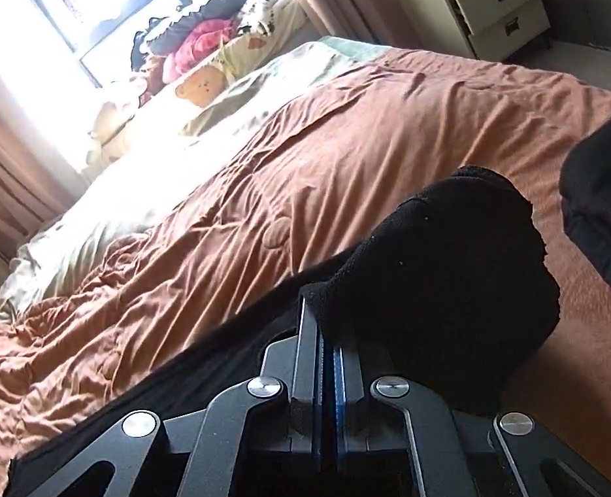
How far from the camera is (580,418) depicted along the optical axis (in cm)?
16.2

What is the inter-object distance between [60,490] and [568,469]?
8.7 centimetres

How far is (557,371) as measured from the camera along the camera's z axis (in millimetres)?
184

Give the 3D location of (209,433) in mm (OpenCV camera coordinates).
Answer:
(-18, 34, 69)

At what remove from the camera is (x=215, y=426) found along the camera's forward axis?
7.1 centimetres

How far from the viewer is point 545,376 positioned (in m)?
0.186

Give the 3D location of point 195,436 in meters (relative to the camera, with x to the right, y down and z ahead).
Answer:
(-0.022, 0.037, 0.074)

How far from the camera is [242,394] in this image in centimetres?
8.1

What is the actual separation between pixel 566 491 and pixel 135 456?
0.076m

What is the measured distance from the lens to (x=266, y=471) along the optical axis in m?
0.072

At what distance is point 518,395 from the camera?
18.6 centimetres

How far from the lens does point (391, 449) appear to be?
0.230ft
